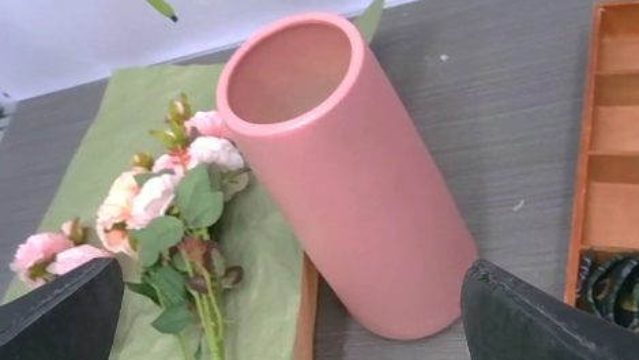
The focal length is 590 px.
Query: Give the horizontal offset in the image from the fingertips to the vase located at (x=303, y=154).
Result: Right by 0.6 cm.
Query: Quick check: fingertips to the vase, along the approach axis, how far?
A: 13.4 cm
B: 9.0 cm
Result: A
